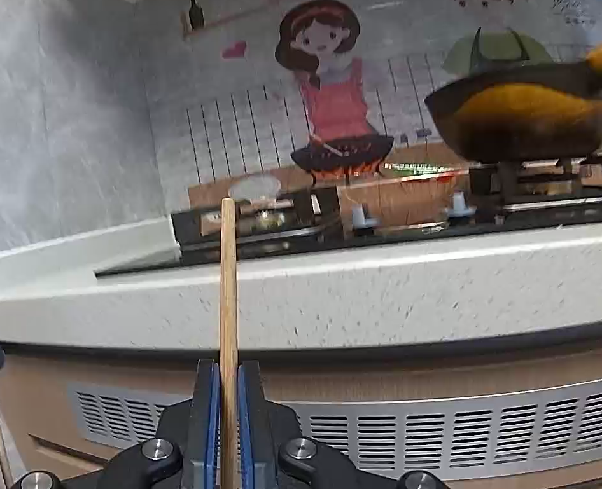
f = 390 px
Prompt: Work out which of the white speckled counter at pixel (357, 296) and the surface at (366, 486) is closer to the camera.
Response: The surface at (366, 486)

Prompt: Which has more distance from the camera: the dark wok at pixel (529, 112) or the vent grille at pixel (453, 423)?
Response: The dark wok

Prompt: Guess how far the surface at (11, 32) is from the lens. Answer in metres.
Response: About 0.488 m

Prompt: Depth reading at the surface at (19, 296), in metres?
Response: About 0.326 m

